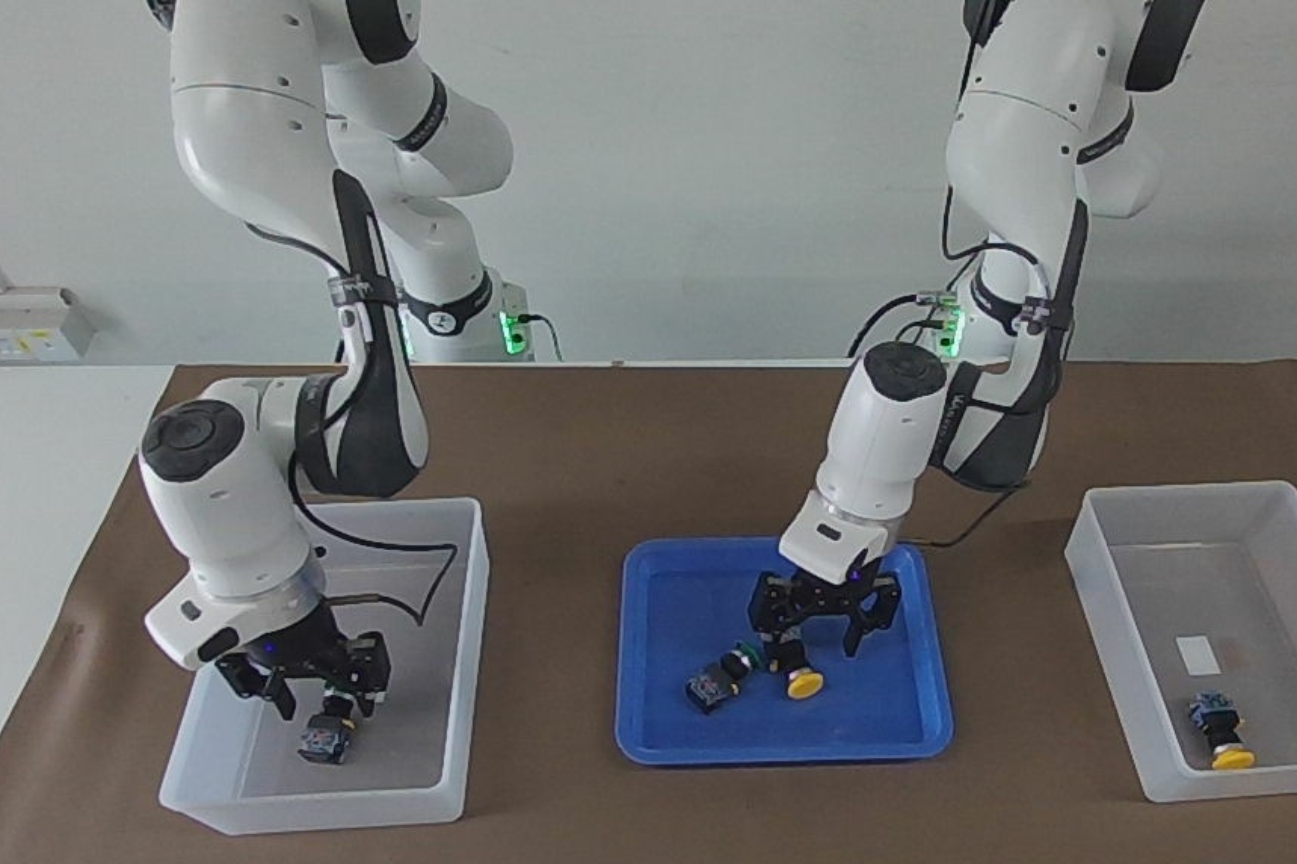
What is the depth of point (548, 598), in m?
1.02
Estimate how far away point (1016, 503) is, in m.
1.12
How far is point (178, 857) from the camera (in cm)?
85.1
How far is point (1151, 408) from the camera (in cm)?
120.7
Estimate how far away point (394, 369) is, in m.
0.75
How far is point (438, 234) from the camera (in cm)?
119.7
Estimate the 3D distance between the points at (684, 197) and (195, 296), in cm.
102.0
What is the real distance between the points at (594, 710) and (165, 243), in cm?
145.7
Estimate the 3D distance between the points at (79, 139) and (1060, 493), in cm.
172.9
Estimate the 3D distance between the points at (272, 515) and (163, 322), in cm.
155.8
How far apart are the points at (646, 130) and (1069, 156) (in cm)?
105.8
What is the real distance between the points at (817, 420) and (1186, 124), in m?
1.04
